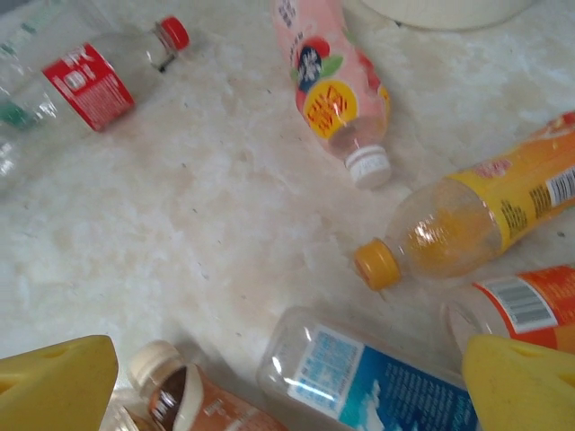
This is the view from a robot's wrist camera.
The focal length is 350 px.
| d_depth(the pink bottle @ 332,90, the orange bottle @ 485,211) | 4.5 cm |
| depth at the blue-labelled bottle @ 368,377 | 18.0 cm |
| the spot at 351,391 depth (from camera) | 17.8 cm |
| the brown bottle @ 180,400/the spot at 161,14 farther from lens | the spot at 161,14 |
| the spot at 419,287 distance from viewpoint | 25.4 cm |
